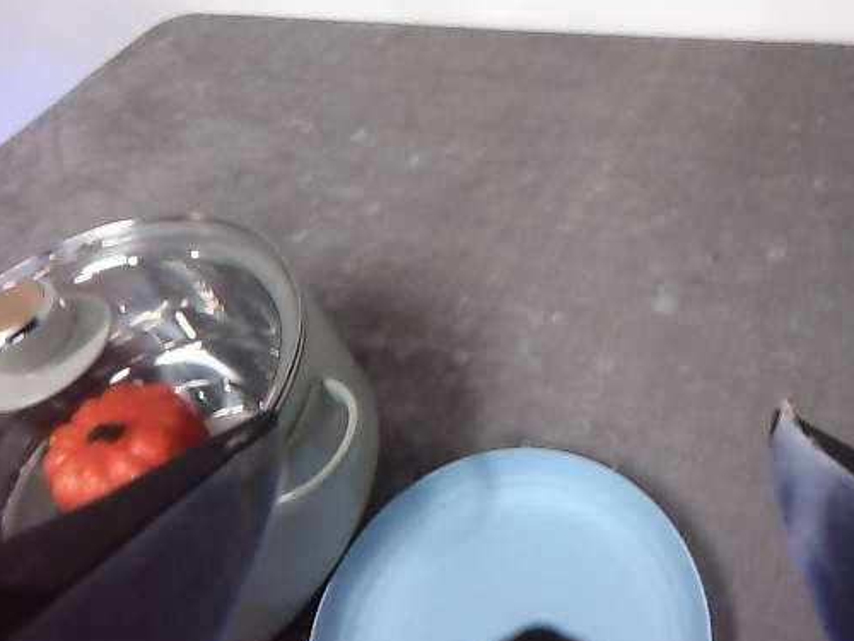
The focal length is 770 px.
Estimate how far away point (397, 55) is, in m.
0.832
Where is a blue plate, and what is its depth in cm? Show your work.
Position in the image: (511, 541)
Edge pixels: (337, 570), (697, 570)
Apparent size = 697 - 337 = 360 px
Actual size ≈ 19.0 cm
Depth = focal length · actual size / apparent size = 770 · 19.0 / 360 = 40.6 cm
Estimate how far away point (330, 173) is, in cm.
70.4
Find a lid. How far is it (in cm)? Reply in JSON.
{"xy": [185, 305], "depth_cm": 49.1}
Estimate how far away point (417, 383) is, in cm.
52.1
